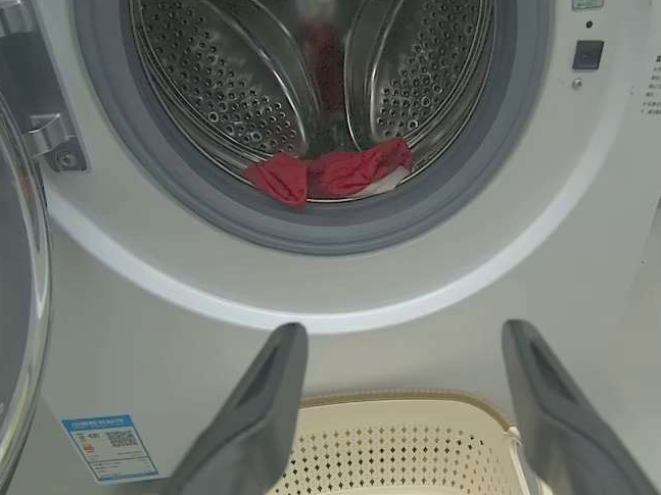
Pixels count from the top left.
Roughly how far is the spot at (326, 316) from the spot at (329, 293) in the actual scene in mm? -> 23
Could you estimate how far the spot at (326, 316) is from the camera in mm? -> 467
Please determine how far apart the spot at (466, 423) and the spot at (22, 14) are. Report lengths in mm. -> 477
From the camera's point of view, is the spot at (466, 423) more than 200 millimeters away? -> yes
